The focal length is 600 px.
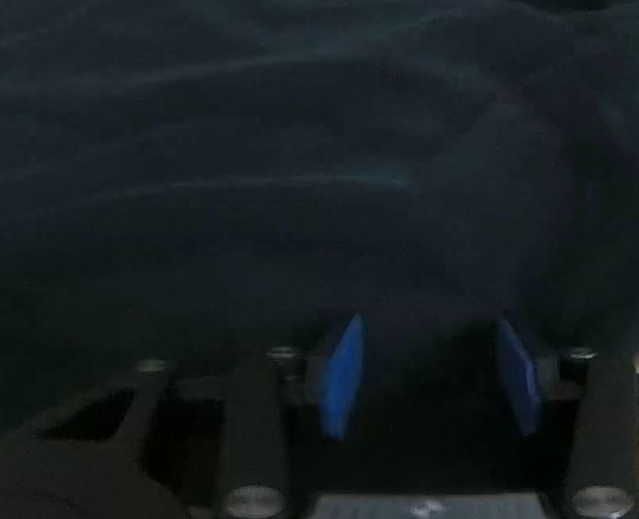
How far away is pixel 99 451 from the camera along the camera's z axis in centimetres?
7.5

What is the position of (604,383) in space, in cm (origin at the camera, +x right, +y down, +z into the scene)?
(4.6, 2.1, 8.9)

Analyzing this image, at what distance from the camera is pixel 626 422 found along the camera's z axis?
0.250 feet

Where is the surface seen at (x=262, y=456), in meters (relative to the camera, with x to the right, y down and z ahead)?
(-0.008, 0.026, 0.077)

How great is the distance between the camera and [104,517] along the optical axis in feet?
0.20

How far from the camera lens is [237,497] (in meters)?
0.07

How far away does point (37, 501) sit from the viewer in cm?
6.5

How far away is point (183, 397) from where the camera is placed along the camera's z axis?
0.325 feet

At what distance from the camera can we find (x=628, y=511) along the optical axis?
5.7 cm

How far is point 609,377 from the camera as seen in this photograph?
0.298 feet

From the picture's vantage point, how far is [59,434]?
87 millimetres

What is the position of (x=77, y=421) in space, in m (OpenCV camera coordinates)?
(-0.040, 0.026, 0.090)
